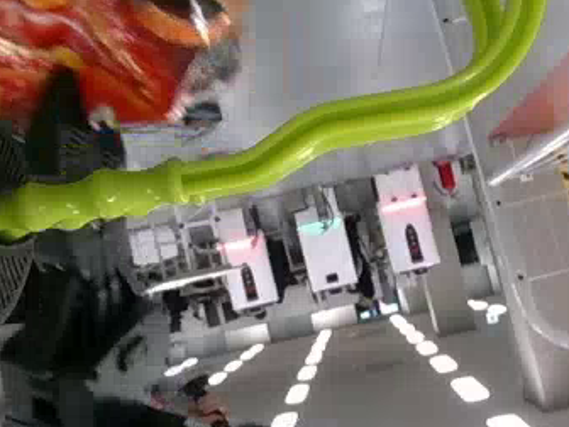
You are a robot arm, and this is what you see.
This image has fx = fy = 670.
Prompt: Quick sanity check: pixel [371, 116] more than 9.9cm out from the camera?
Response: yep

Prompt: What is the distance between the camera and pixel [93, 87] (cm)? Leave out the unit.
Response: 27.1

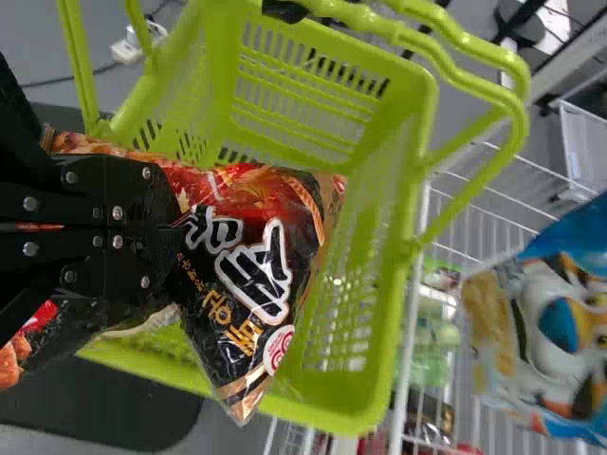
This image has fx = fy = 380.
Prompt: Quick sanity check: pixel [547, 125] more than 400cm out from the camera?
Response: nope

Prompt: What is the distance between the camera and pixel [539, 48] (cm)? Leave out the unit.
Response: 205.2

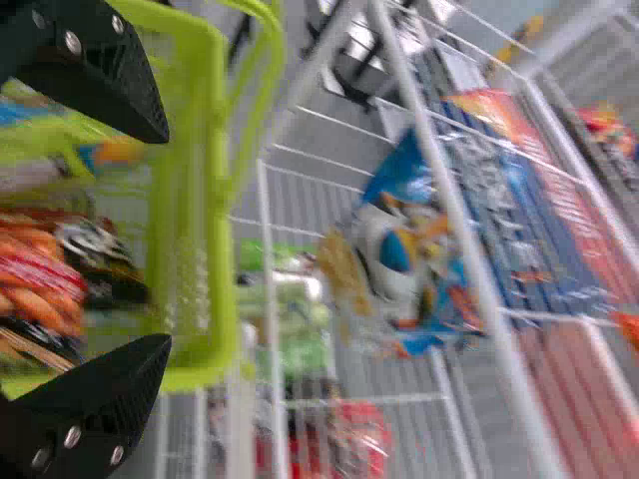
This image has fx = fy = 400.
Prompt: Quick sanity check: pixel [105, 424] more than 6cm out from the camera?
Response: yep

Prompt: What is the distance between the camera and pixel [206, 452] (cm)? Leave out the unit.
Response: 65.6

